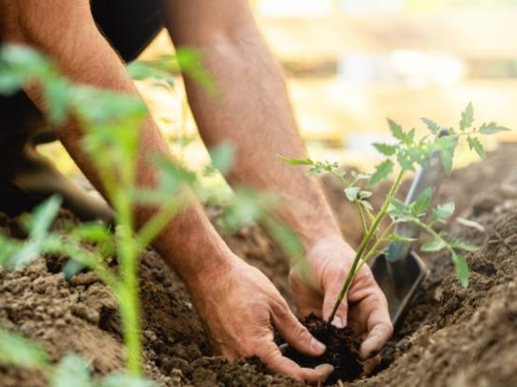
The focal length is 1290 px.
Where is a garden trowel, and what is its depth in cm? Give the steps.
Pixel: (402, 254)
Edge pixels: (394, 325), (434, 152)
Span in the image = sqrt((434 - 394)**2 + (325 - 152)**2) = 178 px
Actual span ~ 20.8 cm
Distance = focal length * actual span / span in the image = 1290 * 20.8 / 178 = 150.7 cm
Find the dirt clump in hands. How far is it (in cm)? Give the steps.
Pixel: (334, 351)
Edge pixels: (302, 323), (361, 369)
Span in the image = sqrt((361 - 302)**2 + (369 - 323)**2) = 75 px
Actual span ~ 7.5 cm
Distance = focal length * actual span / span in the image = 1290 * 7.5 / 75 = 129.0 cm
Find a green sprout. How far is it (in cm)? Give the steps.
Pixel: (392, 206)
Edge pixels: (327, 320), (472, 107)
Span in the image = sqrt((472 - 327)**2 + (320 - 107)**2) = 258 px
Actual span ~ 23.9 cm
Distance = focal length * actual span / span in the image = 1290 * 23.9 / 258 = 119.5 cm
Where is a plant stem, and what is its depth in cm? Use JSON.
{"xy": [131, 295], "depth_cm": 97.0}
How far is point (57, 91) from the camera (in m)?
0.911
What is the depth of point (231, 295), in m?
1.285
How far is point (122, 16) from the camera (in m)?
1.612
